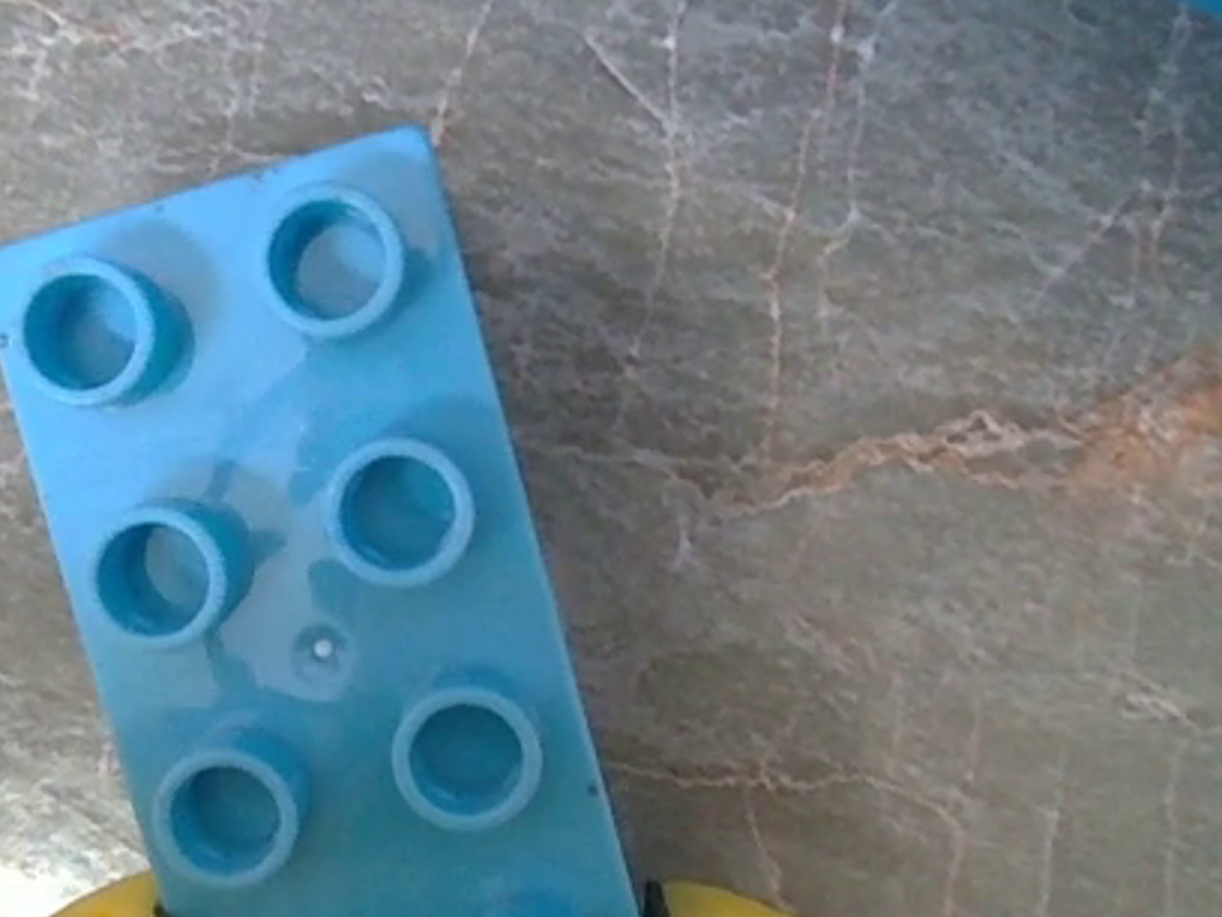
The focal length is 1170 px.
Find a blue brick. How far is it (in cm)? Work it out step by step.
Pixel: (256, 397)
Opposite edges: (101, 697), (544, 578)
Apparent size = sqrt((544 - 101)**2 + (697 - 578)**2) = 459 px
Real size ~ 3.1 cm
Depth = focal length * real size / apparent size = 1170 * 3.1 / 459 = 7.9 cm
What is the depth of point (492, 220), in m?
0.094
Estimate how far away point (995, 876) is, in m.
0.095
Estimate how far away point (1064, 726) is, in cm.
9.3
